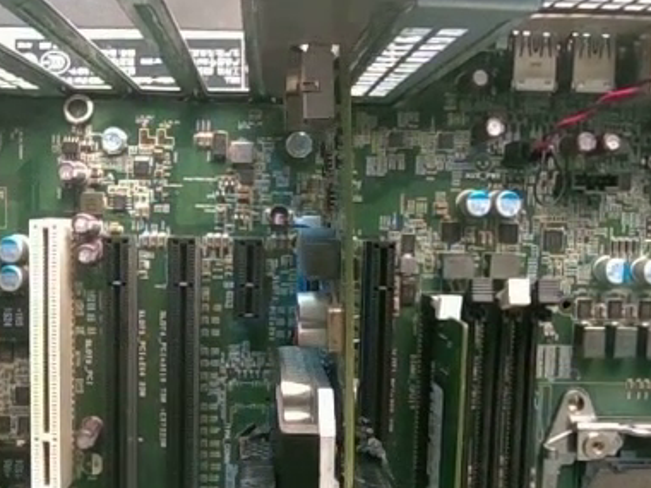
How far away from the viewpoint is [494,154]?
0.220 metres

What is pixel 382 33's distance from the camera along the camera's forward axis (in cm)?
12.6

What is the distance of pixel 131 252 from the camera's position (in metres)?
0.209

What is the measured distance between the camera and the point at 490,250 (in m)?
0.222

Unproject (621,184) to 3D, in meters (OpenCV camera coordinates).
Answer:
(0.095, -0.019, 0.224)

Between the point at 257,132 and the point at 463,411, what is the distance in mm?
105

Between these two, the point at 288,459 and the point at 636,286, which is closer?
the point at 288,459

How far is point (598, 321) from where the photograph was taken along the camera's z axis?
22.7 cm

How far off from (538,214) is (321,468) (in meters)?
0.129

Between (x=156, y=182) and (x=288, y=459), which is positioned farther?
(x=156, y=182)

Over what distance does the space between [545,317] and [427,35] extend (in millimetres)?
115

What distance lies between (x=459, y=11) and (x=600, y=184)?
12.6 centimetres

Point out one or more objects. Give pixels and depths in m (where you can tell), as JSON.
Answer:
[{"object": "motherboard", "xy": [225, 199], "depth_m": 0.214}, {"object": "gpu", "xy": [305, 422]}]

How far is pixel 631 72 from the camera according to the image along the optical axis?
0.209 metres

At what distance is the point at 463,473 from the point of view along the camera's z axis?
0.222 meters

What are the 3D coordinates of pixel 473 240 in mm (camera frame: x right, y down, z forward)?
(47, -1, 222)

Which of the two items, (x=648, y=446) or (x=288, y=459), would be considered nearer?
(x=288, y=459)

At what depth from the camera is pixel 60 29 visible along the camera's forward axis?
0.129m
